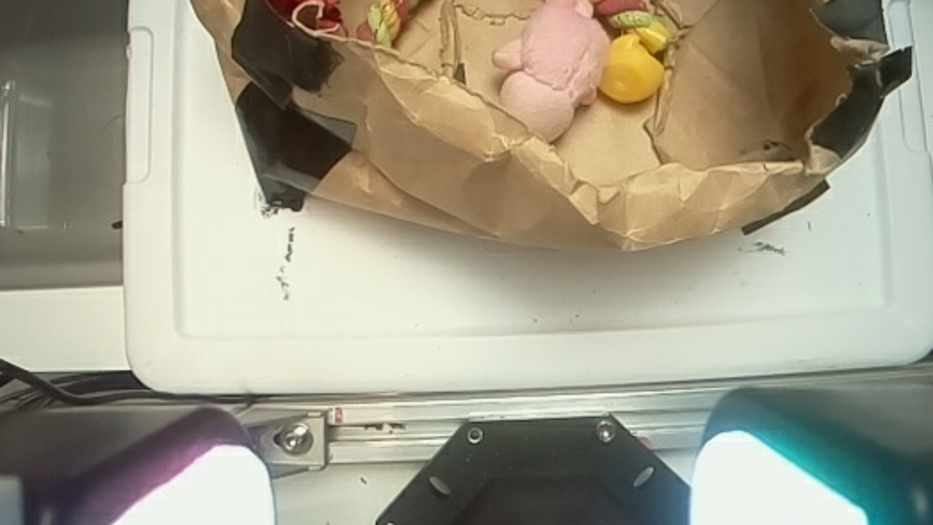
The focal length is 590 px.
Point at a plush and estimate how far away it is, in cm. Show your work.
Location: (551, 64)
Endpoints: (522, 32), (595, 95)
Size in pixels = √((595 − 522)² + (95 − 32)²) = 96 px
True size ≈ 4.5 cm
Depth = focal length × true size ÷ size in pixels = 590 × 4.5 ÷ 96 = 27.7 cm
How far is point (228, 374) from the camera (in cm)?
29.0
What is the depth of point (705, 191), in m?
0.194
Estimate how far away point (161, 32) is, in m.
0.304
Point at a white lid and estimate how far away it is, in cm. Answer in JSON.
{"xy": [529, 306], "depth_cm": 29.0}
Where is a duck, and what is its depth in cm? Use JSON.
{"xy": [631, 72], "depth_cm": 27.6}
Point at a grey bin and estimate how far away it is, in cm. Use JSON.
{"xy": [13, 141], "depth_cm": 31.1}
